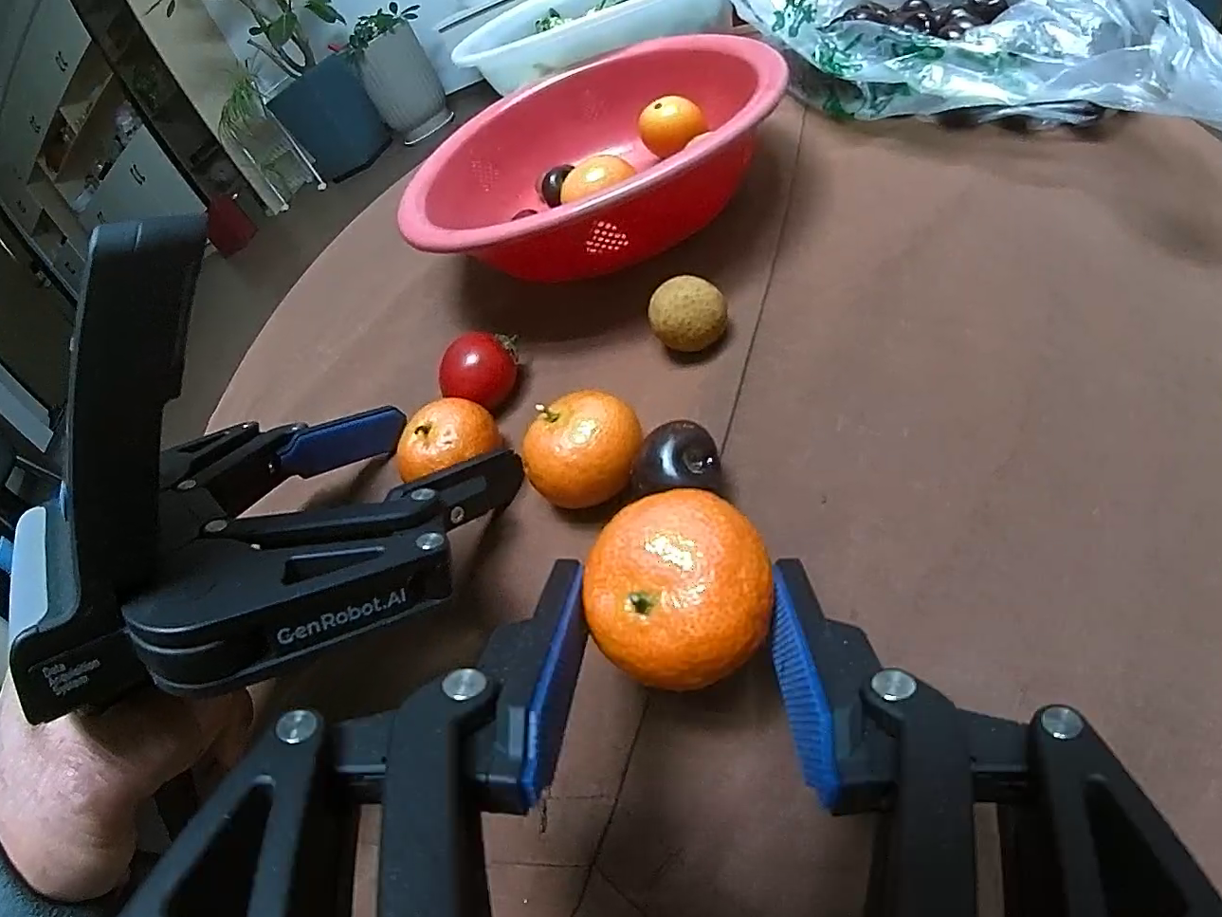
To end up at the orange at [675, 573], does the red colander bowl at [460, 205] have to move farther from the camera or closer to it?
A. closer
B. farther
Answer:
A
Up or down in the image: which way must the orange at [675, 573] move to reach the red colander bowl at [460, 205]?
A. down
B. up
Answer:
B
Which way along the image's horizontal axis does the red colander bowl at [460, 205] need to go to meet the orange at [675, 573]? Select left or right.
A. right
B. left
Answer:
A
Seen in the photo, is the red colander bowl at [460, 205] positioned left or right of the tan fruit at [685, 312]?
A. right
B. left
Answer:
B
Is the tan fruit at [685, 312] a place that the orange at [675, 573] reaches by moving closer to the camera or farther from the camera?
A. farther
B. closer
Answer:
A
Is the tan fruit at [685, 312] narrower than a width of 0.01 meters?
A. Yes
B. No
Answer:
B
With respect to the image's vertical axis, is the tan fruit at [685, 312] displaced down or up from the orange at [675, 573]?
A. up
B. down
Answer:
A
